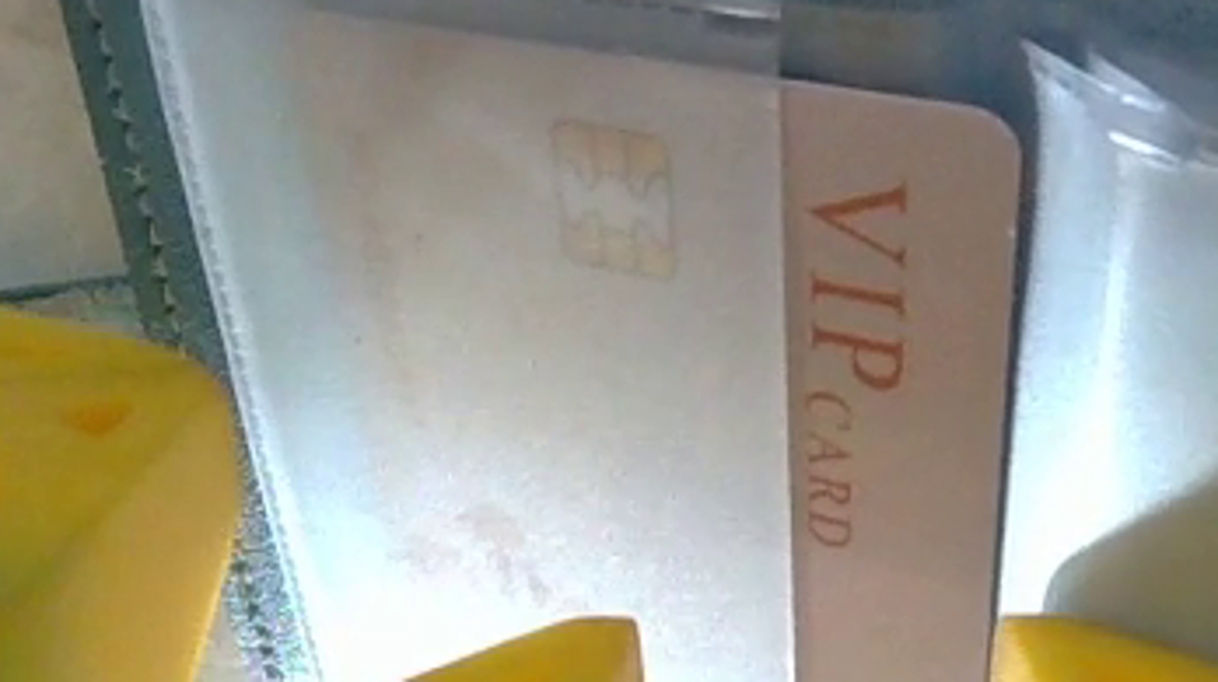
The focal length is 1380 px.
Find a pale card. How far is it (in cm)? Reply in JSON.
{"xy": [901, 480], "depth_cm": 9.5}
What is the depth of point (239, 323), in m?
0.114
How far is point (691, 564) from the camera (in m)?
0.105
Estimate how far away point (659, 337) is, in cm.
9.6
